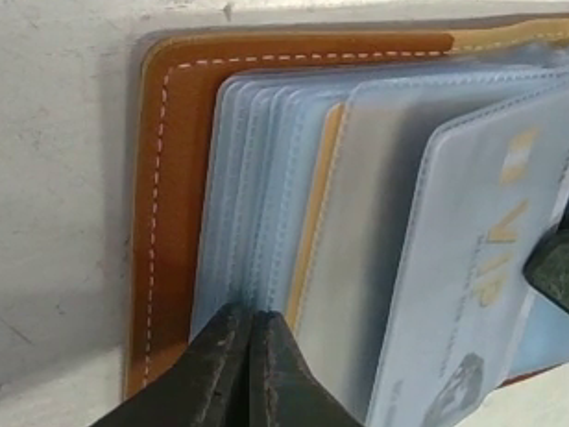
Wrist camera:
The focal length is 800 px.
From this vantage point, how far off is the point at (359, 43)? Roughly 14.3 cm
Distance of the point at (69, 239) from the lens? Roughly 13.5 cm
Tell me how far into the scene the point at (24, 365) sits, measured from the camera. Roughly 14.2 cm
What's the distance to the point at (257, 6) from the camera position? Roughly 13.3 cm
